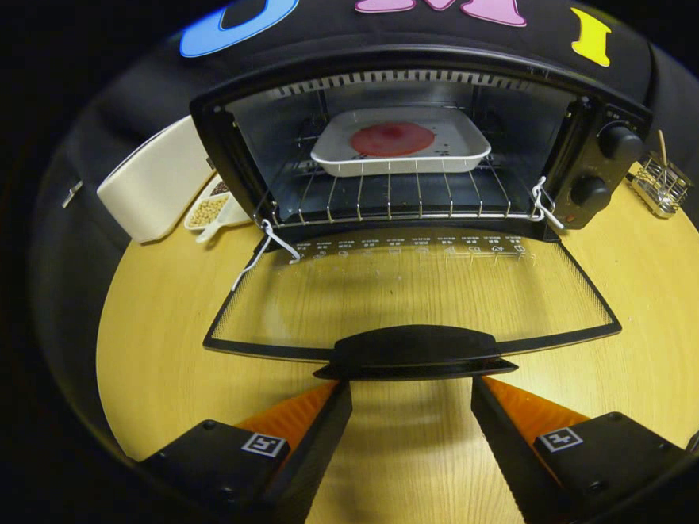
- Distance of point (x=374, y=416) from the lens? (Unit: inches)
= 6.2
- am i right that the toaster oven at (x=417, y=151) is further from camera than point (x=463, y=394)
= Yep.
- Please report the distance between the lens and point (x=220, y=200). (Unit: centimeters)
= 33.1
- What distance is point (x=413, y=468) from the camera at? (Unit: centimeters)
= 12.4
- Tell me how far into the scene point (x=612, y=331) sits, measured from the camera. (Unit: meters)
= 0.130
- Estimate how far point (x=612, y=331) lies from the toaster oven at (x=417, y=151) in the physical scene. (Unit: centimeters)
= 25.3
